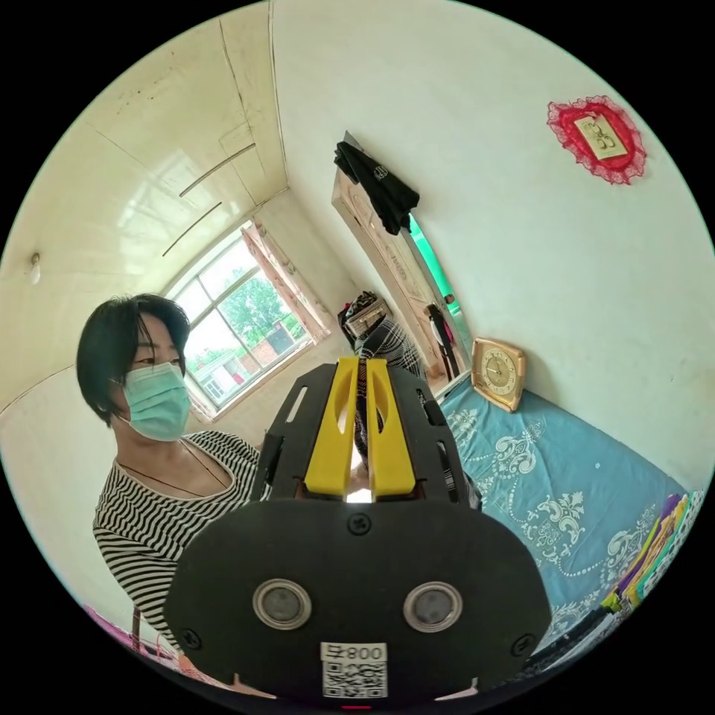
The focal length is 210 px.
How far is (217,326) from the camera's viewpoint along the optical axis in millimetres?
2801

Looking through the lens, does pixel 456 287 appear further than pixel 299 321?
No

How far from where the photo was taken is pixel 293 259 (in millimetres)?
2493

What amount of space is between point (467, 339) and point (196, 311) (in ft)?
12.09

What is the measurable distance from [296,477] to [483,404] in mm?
1222

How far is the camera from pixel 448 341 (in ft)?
4.00

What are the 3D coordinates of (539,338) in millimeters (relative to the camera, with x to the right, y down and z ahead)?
(748, -109, 673)

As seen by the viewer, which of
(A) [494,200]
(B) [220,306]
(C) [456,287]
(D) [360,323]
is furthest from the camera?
(B) [220,306]

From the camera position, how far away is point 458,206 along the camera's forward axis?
628mm

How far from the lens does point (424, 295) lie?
1.18 m

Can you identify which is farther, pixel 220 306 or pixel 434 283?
pixel 220 306

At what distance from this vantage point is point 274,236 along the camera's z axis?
2367 millimetres

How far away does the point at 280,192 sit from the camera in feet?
7.16

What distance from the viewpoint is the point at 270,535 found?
4.0cm

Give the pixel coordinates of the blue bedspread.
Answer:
(551, 484)

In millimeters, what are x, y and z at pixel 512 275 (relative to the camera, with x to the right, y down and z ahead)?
(586, -343, 636)

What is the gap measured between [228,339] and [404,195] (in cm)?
314.0

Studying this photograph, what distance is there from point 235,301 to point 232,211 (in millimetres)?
1308
